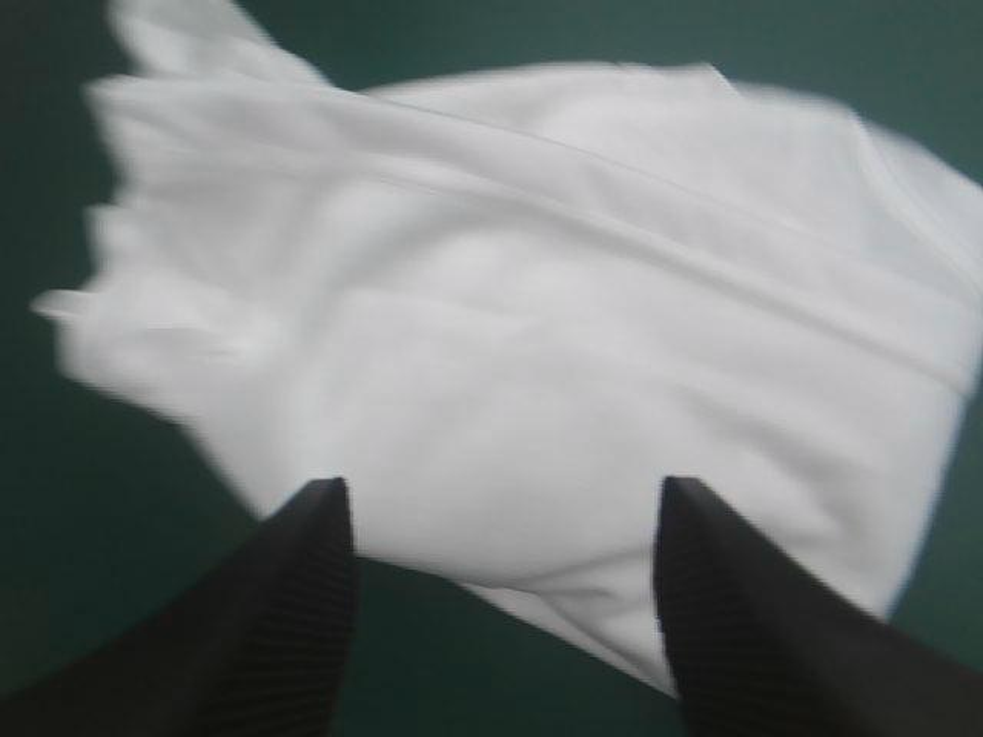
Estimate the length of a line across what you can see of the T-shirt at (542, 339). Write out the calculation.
Actual span ~ 33.4 cm
Edge pixels: (92, 212), (948, 454)
Apparent span = sqrt((948 - 92)**2 + (454 - 212)**2) = 890 px
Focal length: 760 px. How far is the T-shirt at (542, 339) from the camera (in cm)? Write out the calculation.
Distance from the camera = focal length * actual span / apparent span = 760 * 33.4 / 890 = 28.5 cm
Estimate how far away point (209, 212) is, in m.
0.31
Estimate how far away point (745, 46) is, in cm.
25.1
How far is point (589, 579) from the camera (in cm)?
26.6
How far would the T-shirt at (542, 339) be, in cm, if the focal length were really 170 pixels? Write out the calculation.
Distance from the camera = focal length * actual span / apparent span = 170 * 33.4 / 890 = 6.4 cm
